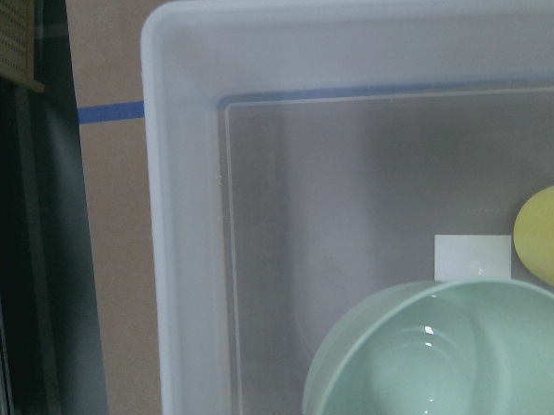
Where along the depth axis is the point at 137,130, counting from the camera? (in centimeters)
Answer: about 26.2cm
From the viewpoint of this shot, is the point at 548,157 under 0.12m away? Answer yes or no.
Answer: no
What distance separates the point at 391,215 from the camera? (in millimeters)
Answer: about 257mm
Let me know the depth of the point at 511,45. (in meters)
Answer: about 0.209m
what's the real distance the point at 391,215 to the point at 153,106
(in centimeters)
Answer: about 15.3cm
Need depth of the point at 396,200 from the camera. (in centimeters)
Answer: about 25.7cm
